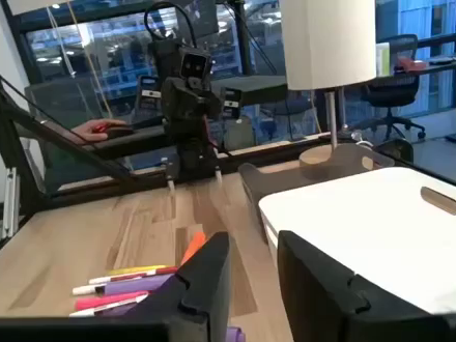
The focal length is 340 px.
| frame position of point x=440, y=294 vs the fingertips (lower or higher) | lower |
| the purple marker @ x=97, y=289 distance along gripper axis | 24.9 centimetres |
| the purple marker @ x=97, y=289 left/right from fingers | 16.9 centimetres left |
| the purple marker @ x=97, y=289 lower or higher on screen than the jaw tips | lower |
